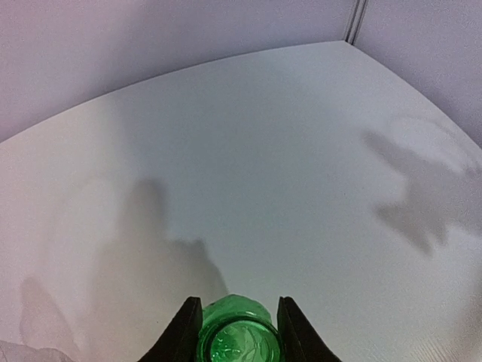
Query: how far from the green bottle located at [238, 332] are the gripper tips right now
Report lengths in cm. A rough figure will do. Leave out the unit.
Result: 1
